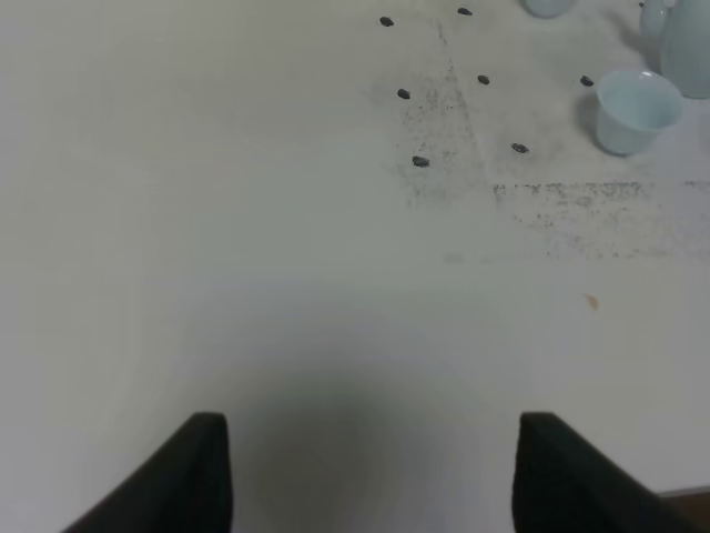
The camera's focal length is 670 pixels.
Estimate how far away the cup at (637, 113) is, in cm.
40.0
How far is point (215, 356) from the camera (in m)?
0.342
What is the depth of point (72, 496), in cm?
29.8
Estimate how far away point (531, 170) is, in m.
0.430
